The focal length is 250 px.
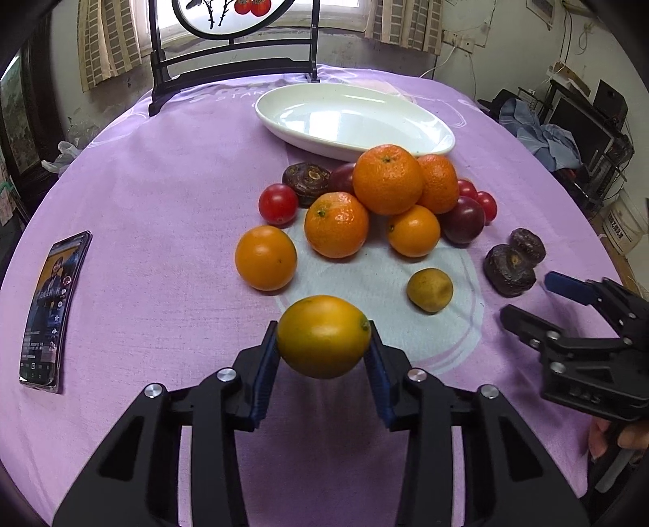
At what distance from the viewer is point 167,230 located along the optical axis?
0.175 meters

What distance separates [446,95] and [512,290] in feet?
1.814

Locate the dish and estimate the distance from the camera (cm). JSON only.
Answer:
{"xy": [353, 120], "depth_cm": 29.9}

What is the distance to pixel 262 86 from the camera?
391 millimetres

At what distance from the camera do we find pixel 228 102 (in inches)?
13.08

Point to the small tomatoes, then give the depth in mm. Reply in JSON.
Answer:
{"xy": [278, 204], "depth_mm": 169}

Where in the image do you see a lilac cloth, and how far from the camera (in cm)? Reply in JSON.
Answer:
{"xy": [162, 227], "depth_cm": 17.7}

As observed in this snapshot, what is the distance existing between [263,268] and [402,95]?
0.472 meters

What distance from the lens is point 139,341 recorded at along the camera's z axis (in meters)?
0.124

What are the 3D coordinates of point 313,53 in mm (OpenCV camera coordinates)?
(-14, -433, 369)

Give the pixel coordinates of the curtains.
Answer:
(108, 41)

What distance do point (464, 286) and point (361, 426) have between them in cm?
12.1

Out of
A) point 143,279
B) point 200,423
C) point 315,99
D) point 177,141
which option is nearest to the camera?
point 200,423

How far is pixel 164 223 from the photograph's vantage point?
0.180 meters

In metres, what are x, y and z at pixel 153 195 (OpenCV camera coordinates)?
(-0.165, -0.071, 0.200)

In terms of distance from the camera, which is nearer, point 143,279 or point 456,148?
point 143,279

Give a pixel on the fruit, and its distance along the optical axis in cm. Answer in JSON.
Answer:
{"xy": [323, 337], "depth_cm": 9.2}

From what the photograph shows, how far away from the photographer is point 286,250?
5.39 inches

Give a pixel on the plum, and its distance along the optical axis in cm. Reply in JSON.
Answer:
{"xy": [463, 225], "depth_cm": 16.6}

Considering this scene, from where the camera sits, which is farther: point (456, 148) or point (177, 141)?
point (456, 148)

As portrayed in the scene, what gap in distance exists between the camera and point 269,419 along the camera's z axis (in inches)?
4.29

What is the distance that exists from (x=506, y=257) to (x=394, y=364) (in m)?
0.141

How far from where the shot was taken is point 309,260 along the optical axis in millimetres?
167
